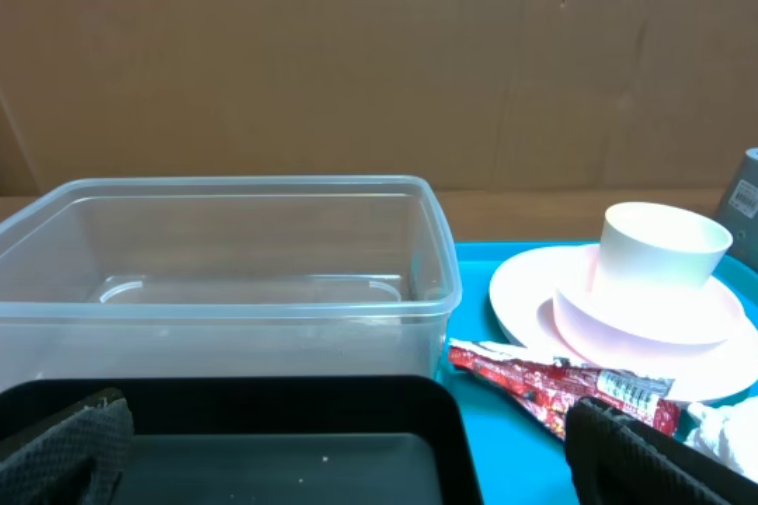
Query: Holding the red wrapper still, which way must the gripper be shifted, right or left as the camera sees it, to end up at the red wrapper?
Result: Right
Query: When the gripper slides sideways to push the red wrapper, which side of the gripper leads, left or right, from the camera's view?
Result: Right
